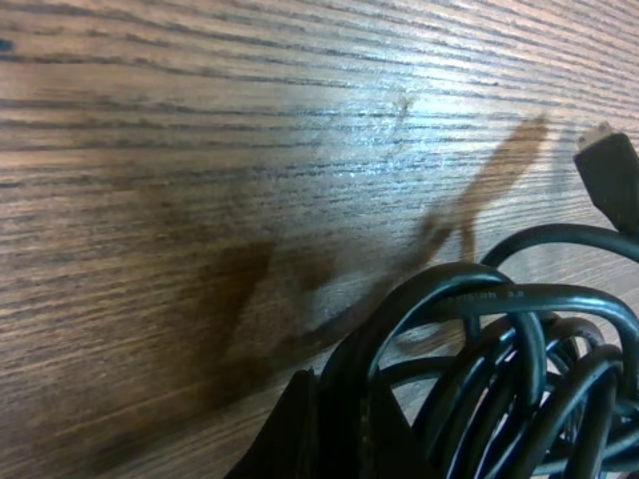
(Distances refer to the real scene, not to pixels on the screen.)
The spot at pixel (73,357) lies at a distance from the spot at pixel (176,419) of about three centimetres.
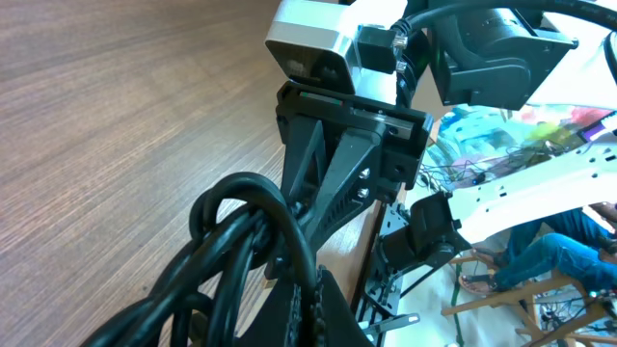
The spot at pixel (24,306) lies at a distance from the spot at pixel (351,150) of about thirty centimetres.
